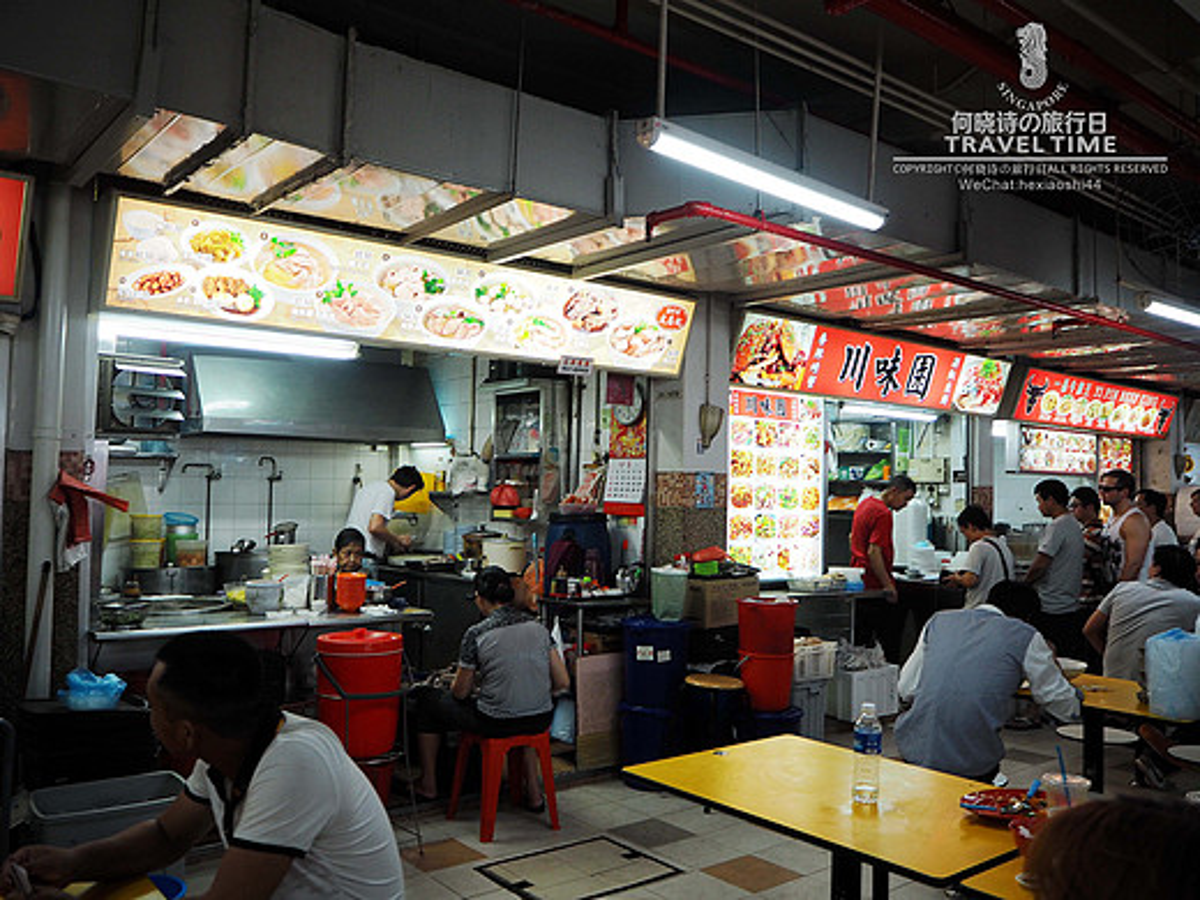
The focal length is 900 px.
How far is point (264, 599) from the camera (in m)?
5.797
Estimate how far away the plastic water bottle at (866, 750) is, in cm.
312.1
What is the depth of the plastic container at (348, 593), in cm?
602.0
